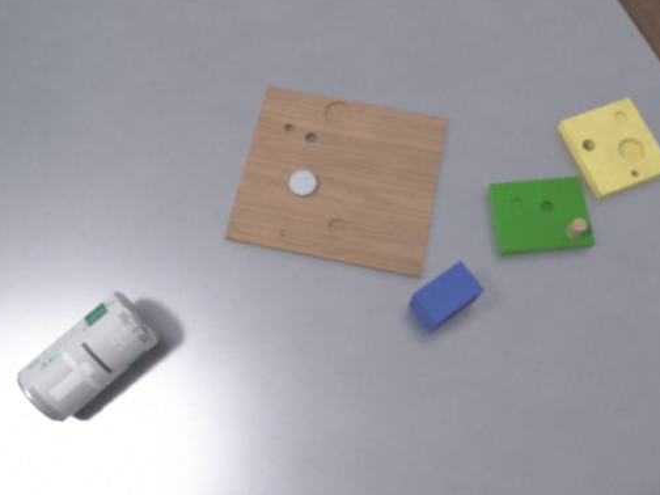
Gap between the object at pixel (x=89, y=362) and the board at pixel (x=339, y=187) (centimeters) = 12cm
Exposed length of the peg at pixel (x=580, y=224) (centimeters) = 2cm
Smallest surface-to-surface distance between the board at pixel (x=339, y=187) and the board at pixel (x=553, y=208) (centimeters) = 6cm
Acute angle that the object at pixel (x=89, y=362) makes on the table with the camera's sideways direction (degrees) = 43 deg
